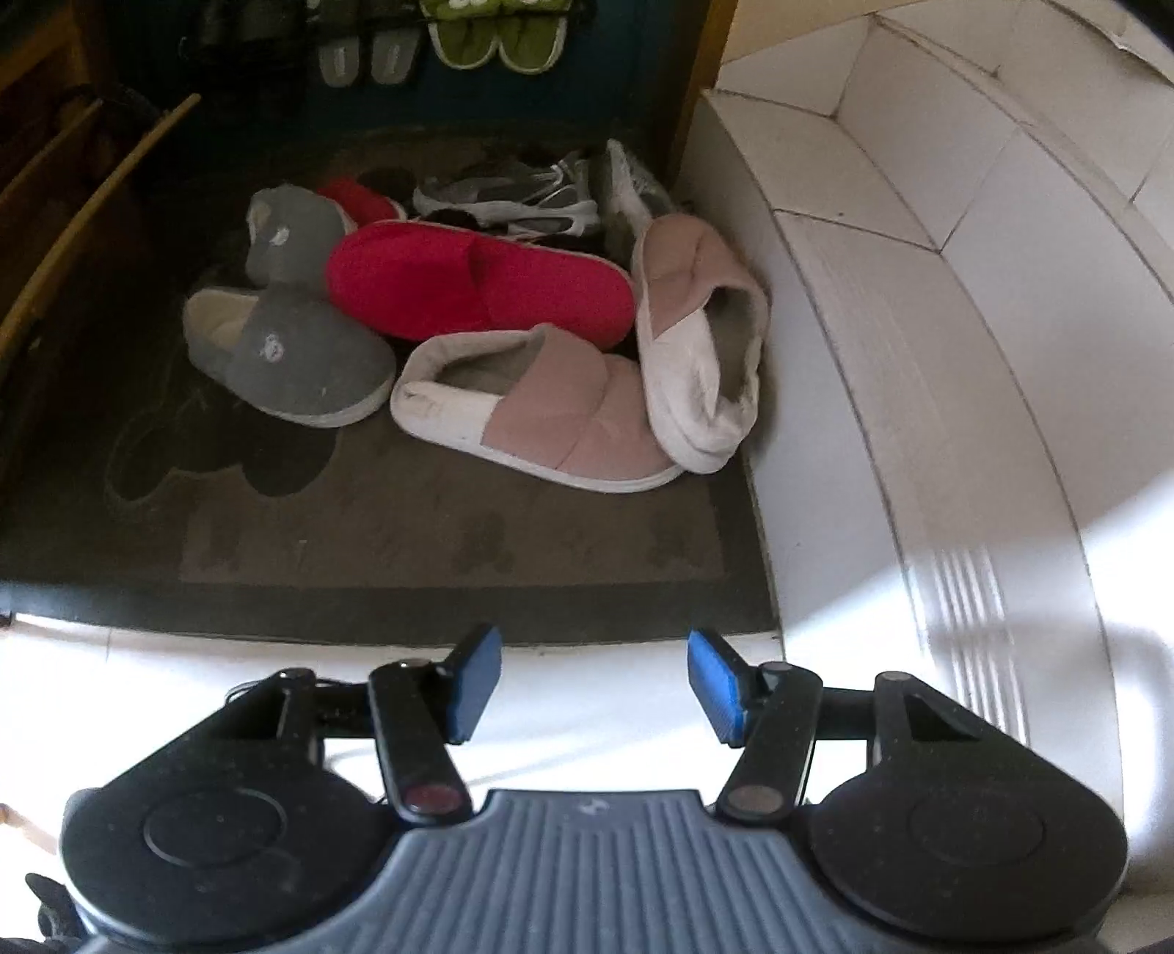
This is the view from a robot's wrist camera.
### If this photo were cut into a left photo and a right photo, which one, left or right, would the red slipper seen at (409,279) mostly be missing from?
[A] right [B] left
[A] right

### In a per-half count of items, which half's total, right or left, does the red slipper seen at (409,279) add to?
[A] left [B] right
[A] left

